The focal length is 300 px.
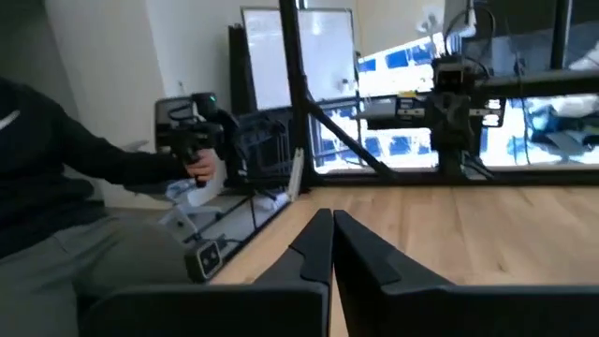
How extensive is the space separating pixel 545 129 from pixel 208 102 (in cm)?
300.2

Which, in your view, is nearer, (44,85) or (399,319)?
(399,319)

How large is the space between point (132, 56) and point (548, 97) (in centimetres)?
300.7

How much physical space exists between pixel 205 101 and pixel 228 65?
8.721ft

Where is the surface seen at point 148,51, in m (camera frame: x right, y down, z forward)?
(-1.381, -1.038, 2.639)

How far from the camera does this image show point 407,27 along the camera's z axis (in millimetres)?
3115

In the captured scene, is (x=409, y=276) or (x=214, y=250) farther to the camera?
(x=214, y=250)

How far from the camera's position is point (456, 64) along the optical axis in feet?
1.86

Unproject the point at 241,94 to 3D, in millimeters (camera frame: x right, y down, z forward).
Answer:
(-658, -766, 3083)

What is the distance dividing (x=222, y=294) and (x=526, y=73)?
3.768 ft

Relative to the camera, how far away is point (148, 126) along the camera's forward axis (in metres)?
2.82

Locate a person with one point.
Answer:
(56, 187)

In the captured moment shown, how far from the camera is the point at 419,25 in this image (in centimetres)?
309.1

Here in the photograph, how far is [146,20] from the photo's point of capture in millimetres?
2562

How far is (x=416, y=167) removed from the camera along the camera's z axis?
30.49 inches

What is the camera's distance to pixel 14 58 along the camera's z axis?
302.5cm

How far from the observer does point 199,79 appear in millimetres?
2983

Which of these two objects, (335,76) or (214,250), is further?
(335,76)
